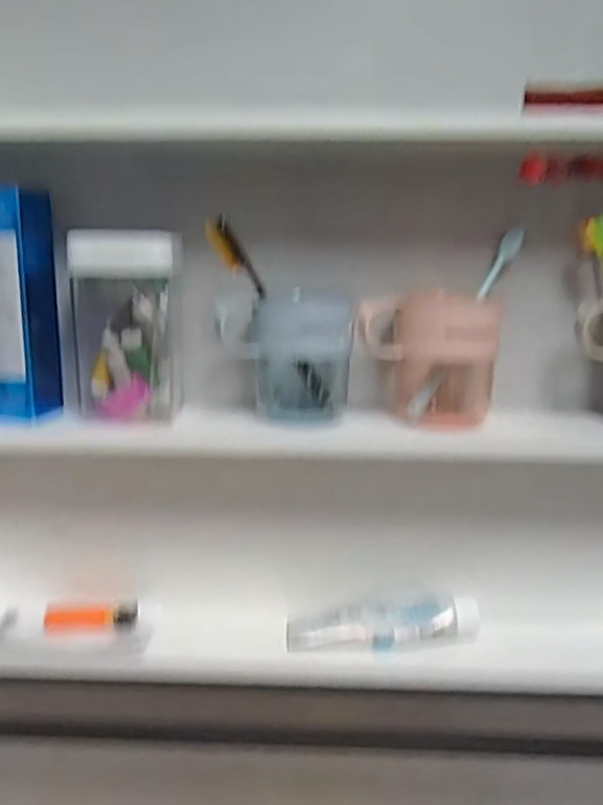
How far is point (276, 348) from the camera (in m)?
0.559
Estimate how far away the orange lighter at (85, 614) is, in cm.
62.6
